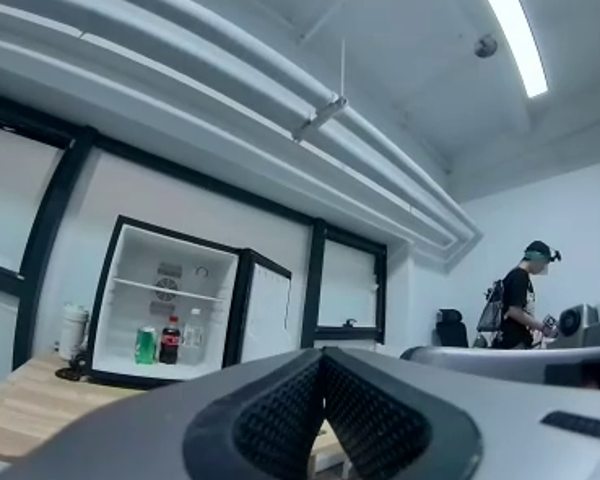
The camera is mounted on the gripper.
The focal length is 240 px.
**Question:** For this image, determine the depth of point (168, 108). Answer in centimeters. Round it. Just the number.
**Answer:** 112

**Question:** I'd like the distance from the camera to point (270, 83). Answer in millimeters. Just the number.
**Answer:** 1085

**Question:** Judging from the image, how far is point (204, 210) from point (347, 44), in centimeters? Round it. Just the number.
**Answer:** 188

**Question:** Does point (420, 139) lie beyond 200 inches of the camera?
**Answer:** no

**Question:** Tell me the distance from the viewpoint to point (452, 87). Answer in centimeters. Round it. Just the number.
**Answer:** 197

